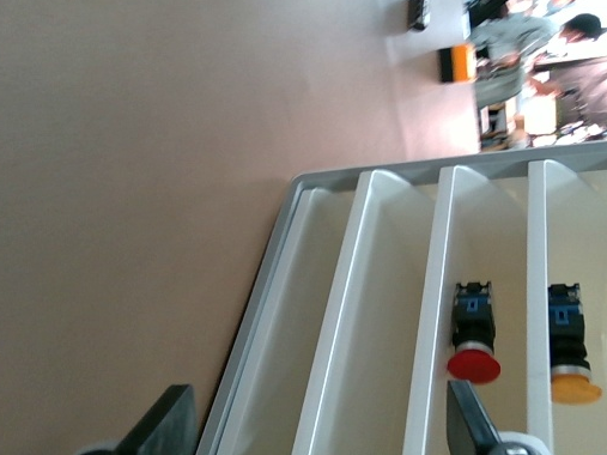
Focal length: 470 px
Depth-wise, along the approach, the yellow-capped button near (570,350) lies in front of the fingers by 13.1 centimetres.
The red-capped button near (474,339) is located 21.1 centimetres from the end effector's fingertips.
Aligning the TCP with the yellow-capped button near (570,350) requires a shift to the right.
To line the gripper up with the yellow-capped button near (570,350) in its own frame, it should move 15.1 centimetres to the right and 3.3 centimetres down.
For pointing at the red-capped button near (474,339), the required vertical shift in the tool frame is down.
